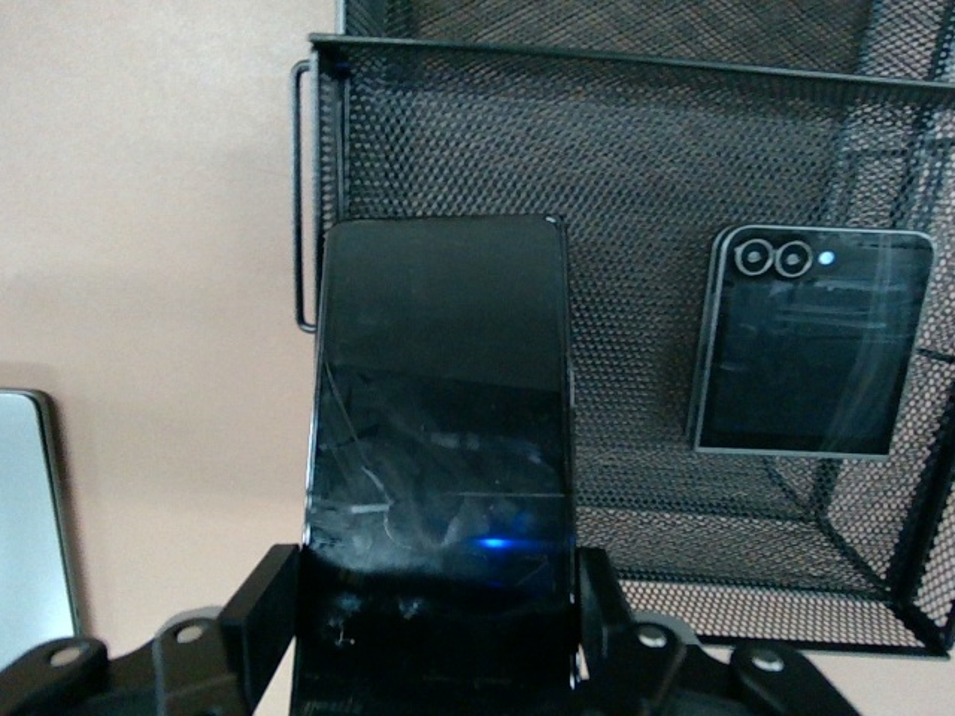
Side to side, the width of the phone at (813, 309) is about 7 centimeters.
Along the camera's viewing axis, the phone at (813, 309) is 20 centimeters out.
